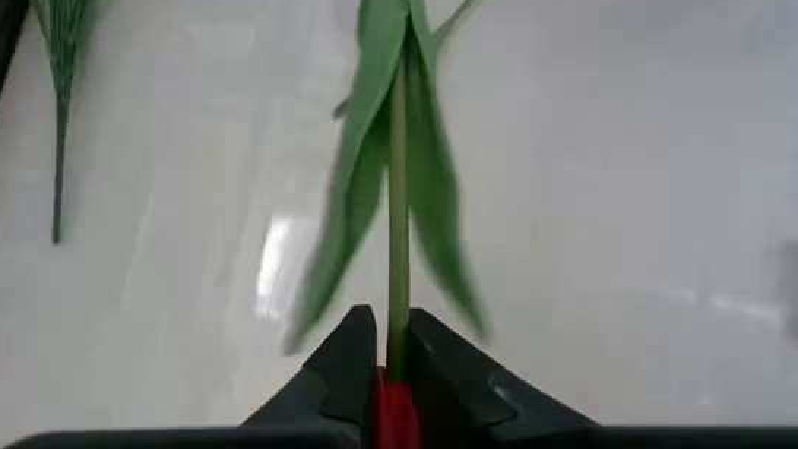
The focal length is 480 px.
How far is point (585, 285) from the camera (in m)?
0.322
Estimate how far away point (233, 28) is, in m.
0.340
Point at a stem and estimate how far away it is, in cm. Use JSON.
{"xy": [398, 221], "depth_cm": 10.7}
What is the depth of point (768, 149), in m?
0.328
